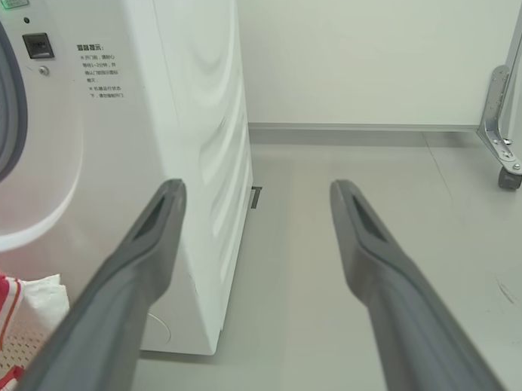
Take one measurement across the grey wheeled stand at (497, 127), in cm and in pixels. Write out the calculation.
Physical span ~ 25.8 cm
Edge pixels: (490, 81), (508, 189)
Span in the image = sqrt((508 - 490)**2 + (189 - 81)**2) = 109 px
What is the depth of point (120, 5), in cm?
27.4
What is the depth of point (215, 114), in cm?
54.1
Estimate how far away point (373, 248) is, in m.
0.085
